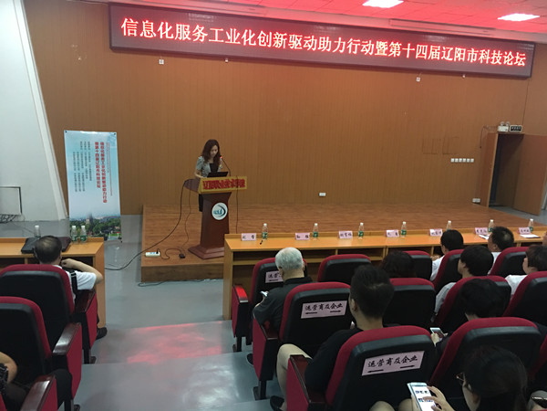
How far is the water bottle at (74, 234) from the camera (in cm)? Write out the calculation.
Opposite edges: (74, 224), (74, 241)
Physical size ≈ 17.4 cm
Apparent size = 241 - 224 = 17 px
Focal length ≈ 460 px
Depth = focal length * physical size / apparent size = 460 * 17.4 / 17 = 470.8 cm
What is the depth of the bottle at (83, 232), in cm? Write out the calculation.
Opposite edges: (83, 224), (83, 241)
Physical size ≈ 18.0 cm
Apparent size = 241 - 224 = 17 px
Depth = focal length * physical size / apparent size = 460 * 18.0 / 17 = 487.1 cm
